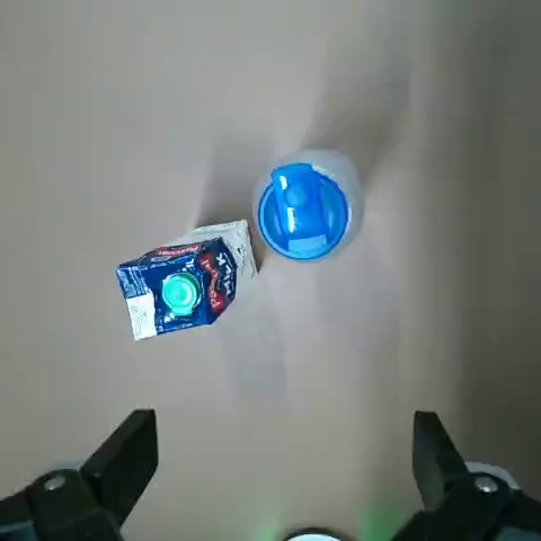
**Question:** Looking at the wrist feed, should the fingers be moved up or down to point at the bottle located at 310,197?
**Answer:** up

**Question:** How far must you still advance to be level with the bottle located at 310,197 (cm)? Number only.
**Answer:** 14.5

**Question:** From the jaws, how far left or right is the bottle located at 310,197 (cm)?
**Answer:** right by 0.6

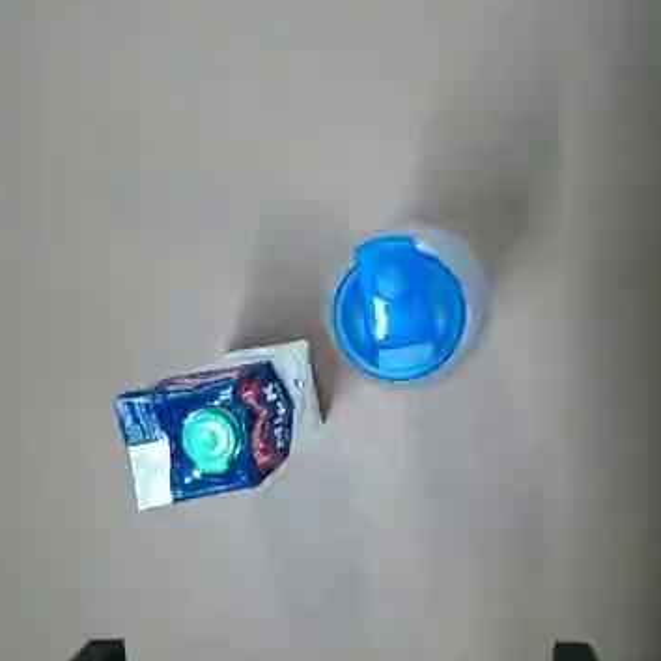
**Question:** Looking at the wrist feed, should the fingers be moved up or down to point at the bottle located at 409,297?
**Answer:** up

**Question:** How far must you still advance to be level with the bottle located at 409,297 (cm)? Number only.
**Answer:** 18.4

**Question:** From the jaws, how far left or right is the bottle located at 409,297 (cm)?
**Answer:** right by 1.8

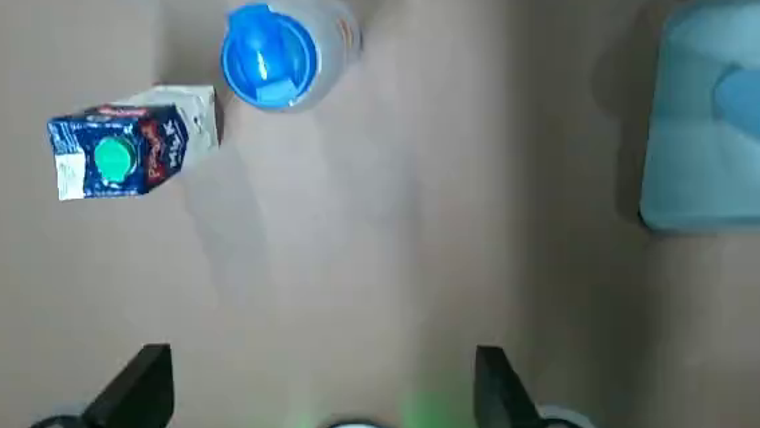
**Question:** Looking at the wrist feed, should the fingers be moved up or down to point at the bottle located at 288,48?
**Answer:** up

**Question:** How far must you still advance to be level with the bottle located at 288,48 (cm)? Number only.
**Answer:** 19.0

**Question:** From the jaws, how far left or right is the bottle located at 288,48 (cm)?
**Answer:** left by 3.7

